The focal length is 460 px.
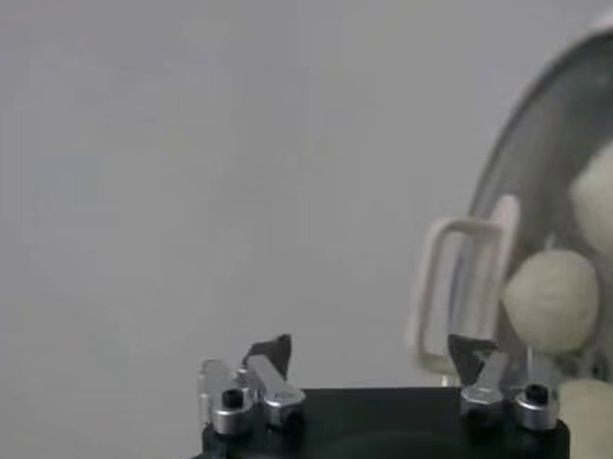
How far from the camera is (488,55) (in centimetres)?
55.5

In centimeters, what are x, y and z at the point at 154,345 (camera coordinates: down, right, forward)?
(14.6, -19.0, 59.0)

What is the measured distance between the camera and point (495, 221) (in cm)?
35.1

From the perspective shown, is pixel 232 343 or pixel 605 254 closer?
pixel 605 254

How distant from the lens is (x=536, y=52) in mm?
552

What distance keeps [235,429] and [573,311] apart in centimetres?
24.0

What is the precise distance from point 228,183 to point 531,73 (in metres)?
0.40

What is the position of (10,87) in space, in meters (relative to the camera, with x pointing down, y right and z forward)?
(-0.176, -0.365, 0.601)

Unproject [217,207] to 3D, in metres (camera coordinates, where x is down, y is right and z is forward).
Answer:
(-0.027, -0.109, 0.579)

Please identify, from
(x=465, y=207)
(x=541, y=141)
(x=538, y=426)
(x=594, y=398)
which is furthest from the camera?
(x=465, y=207)

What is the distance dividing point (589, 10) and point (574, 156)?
1.248 feet

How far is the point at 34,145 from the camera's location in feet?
1.96

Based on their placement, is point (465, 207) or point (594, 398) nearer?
point (594, 398)

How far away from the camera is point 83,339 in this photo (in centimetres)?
59.8

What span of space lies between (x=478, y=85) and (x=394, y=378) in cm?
38.2

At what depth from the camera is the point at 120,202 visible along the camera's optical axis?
591 millimetres

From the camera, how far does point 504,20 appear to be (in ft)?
1.82

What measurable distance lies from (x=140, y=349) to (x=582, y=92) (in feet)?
1.81

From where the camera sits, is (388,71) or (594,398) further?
(388,71)

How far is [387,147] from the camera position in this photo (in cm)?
56.4

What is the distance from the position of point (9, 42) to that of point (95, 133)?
15.3 centimetres

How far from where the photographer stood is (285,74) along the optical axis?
22.40 inches

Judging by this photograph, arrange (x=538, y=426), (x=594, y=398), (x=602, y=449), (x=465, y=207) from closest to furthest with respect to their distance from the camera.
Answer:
1. (x=538, y=426)
2. (x=602, y=449)
3. (x=594, y=398)
4. (x=465, y=207)
